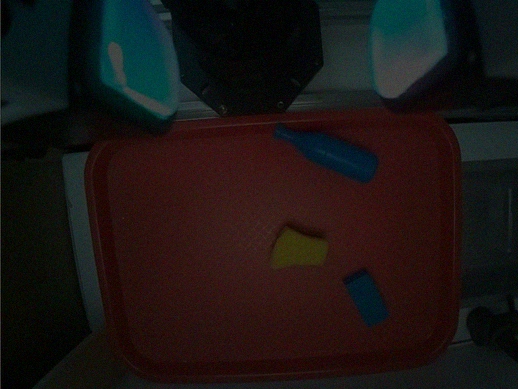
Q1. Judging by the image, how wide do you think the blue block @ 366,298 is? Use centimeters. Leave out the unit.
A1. 2.9

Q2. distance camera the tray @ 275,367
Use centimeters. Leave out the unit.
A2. 29.5

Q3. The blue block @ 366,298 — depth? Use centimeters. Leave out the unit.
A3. 28.9

